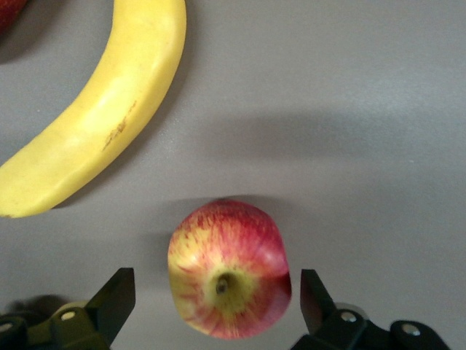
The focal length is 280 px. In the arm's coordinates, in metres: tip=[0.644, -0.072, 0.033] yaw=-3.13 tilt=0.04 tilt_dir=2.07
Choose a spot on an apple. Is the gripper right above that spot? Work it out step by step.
Apple: at (229, 270)
Spot straight below the gripper: (217, 284)
Error right in the picture ≈ 0.007 m
Error up in the picture ≈ 0.019 m
Picture right, in the arm's axes = (cos(yaw), sin(yaw)) = (cos(-3.13), sin(-3.13)) = (-1.000, -0.012)
Picture up, in the arm's axes = (-sin(yaw), cos(yaw)) = (0.012, -1.000)
Move = error right · picture right + error up · picture up = 0.007 · (-1.000, -0.012) + 0.019 · (0.012, -1.000) = (-0.007, -0.019) m
New position = tip + move = (0.644, -0.072) + (-0.007, -0.019) = (0.637, -0.091) m
Distance to move = √((-0.007)² + (-0.019)²) = 0.02025 m
Lined up (within 0.02 m)? 0.02025 ≥ 0.02, so no
